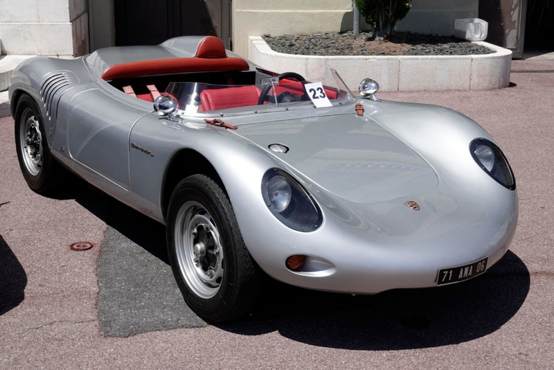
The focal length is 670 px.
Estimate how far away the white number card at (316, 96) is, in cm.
415.2
